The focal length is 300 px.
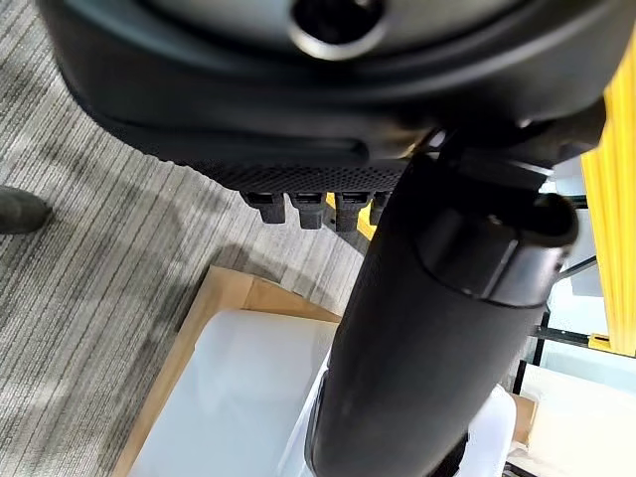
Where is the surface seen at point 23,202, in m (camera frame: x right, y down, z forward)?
(-0.420, -0.067, 0.401)

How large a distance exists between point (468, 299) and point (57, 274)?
586 millimetres

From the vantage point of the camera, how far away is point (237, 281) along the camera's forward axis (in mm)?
531

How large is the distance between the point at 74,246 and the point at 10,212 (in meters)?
0.088

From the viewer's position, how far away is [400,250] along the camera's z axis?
2.63 inches

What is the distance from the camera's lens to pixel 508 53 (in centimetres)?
4.1

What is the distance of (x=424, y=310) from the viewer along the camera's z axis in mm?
67

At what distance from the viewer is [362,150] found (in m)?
0.063

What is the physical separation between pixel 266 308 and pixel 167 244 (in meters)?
0.212

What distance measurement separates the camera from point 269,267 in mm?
685

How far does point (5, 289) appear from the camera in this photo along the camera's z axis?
409 millimetres

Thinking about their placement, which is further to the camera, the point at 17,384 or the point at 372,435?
the point at 17,384

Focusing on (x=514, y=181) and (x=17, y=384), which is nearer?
(x=514, y=181)

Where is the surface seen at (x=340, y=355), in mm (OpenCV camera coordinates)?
(3, 30, 88)

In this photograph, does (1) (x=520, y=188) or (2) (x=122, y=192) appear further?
(2) (x=122, y=192)

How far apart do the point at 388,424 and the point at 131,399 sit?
0.613m

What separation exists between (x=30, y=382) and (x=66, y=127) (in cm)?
38.0

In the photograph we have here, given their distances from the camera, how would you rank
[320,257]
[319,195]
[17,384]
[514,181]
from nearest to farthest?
1. [514,181]
2. [319,195]
3. [17,384]
4. [320,257]

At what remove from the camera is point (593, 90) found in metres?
0.047

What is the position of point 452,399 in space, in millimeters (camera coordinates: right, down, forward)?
(31, 38, 76)

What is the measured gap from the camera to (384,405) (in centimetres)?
8.1

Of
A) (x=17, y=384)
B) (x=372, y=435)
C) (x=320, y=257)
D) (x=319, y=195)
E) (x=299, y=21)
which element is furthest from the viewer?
(x=320, y=257)

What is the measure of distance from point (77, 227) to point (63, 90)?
19.9cm
